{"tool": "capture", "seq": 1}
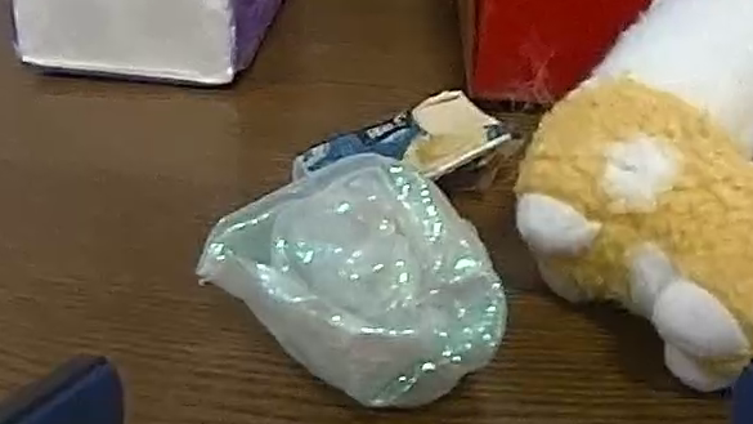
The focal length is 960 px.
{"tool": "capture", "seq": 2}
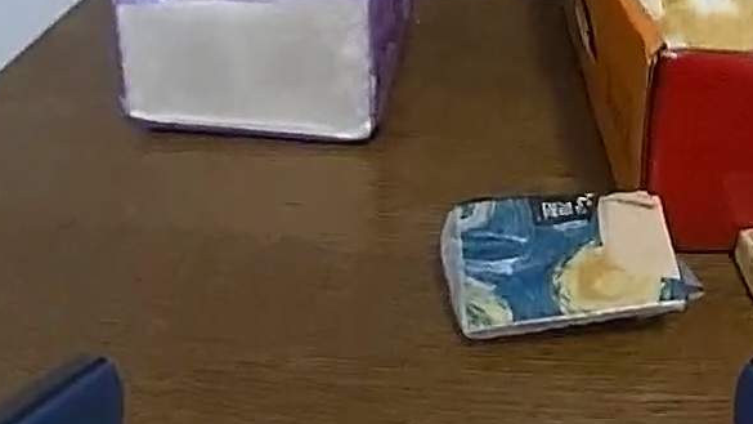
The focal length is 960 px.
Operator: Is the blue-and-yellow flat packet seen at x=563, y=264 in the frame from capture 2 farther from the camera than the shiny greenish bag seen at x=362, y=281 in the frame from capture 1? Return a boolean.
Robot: true
